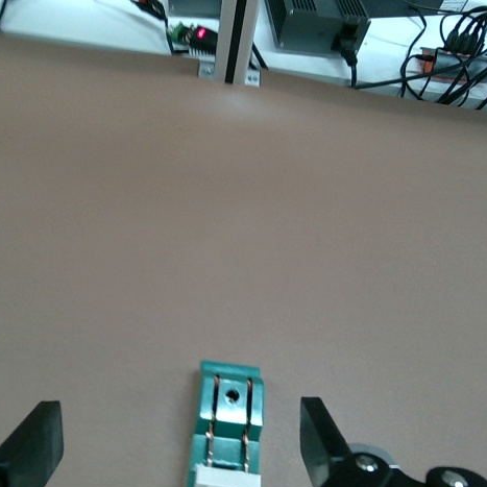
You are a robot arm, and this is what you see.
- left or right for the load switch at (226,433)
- right
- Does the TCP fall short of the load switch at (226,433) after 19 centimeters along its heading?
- no
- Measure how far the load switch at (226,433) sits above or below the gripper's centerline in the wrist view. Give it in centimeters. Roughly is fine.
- 6 centimeters down
